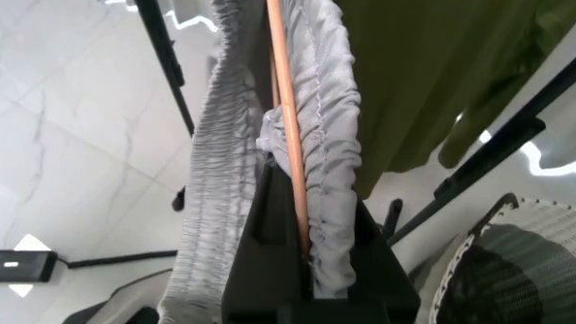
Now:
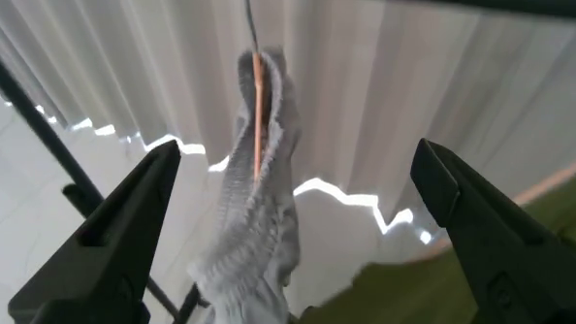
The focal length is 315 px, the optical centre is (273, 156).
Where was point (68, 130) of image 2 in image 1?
[102, 3]
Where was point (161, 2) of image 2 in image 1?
out of view
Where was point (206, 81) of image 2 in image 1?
out of view
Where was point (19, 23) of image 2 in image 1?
out of view
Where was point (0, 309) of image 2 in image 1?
[56, 143]
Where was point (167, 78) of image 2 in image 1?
out of view
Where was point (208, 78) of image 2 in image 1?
out of view
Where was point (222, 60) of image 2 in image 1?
out of view
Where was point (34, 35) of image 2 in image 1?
out of view
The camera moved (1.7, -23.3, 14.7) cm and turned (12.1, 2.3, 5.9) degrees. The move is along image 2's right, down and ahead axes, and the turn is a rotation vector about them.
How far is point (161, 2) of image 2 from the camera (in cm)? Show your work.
Match in image 1: out of view, so can't triangulate
Estimated depth ≈ 102.5 cm
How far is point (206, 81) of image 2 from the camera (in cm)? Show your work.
Match in image 1: out of view, so can't triangulate
Estimated depth ≈ 121.7 cm
